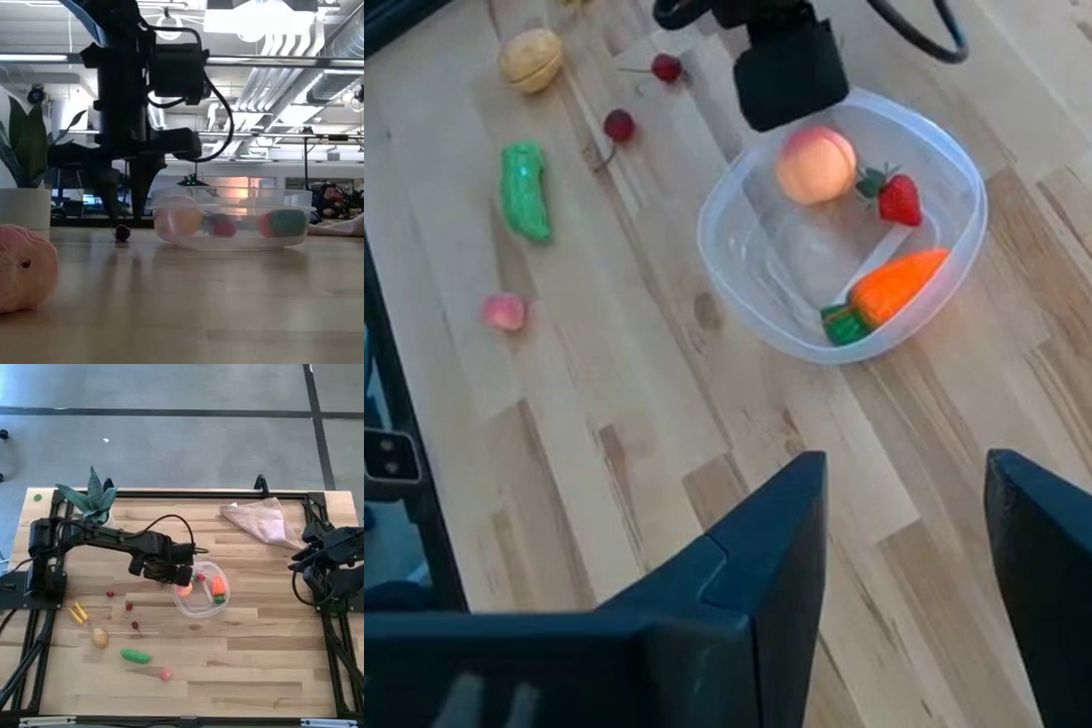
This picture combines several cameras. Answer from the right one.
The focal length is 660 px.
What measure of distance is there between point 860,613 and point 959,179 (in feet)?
0.957

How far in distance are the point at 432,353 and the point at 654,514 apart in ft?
0.807

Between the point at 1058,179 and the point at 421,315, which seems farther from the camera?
the point at 421,315

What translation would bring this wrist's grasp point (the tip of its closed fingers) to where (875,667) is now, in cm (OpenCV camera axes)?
(5.8, 16.2, 27.3)

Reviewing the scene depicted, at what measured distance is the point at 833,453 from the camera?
0.423 meters

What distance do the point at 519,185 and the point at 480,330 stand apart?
0.120m

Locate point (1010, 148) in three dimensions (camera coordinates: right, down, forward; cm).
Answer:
(19.6, -15.1, 42.8)

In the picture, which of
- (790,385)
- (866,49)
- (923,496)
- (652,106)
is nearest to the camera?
(923,496)

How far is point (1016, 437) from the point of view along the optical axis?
37.9 cm

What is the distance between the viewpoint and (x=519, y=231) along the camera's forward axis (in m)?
0.577

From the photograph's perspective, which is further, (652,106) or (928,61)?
(652,106)

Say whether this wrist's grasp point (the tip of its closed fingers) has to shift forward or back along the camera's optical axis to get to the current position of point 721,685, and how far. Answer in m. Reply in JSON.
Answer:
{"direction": "back", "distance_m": 0.054}

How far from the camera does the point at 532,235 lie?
550 mm

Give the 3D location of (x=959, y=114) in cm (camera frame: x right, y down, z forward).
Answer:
(16.6, -18.0, 44.9)

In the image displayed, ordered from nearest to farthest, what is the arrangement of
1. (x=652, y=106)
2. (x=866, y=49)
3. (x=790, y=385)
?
1. (x=790, y=385)
2. (x=866, y=49)
3. (x=652, y=106)

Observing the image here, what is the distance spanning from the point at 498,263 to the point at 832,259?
0.926 feet

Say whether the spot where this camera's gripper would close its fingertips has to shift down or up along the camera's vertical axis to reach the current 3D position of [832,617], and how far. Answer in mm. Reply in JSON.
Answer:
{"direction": "down", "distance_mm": 137}

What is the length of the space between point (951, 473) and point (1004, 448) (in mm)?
36

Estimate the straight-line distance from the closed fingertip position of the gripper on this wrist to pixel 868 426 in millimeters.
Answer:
320

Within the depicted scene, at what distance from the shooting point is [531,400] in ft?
1.729

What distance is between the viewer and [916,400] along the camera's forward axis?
41.0 centimetres

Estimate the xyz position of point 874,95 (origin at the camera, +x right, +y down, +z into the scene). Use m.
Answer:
(0.104, -0.189, 0.449)

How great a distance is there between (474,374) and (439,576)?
0.151 m

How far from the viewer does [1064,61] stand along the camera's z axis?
0.428m

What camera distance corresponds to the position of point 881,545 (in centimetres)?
39.5

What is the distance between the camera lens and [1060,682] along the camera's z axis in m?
0.071

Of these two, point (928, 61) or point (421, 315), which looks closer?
point (928, 61)
